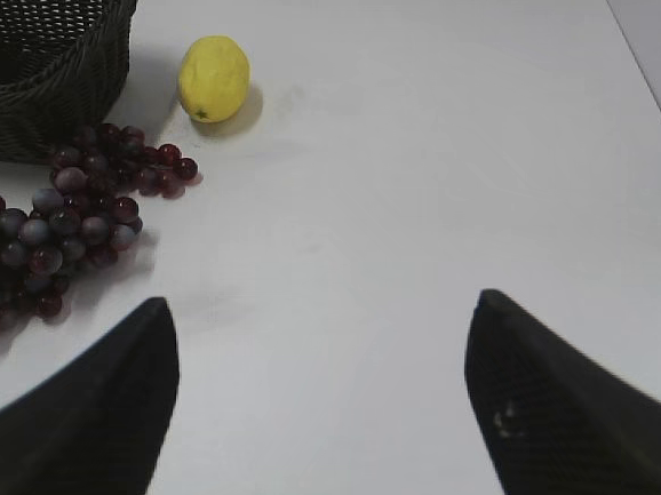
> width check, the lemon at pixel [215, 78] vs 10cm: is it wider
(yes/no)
no
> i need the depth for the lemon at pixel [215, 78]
Estimated at 46.8cm.
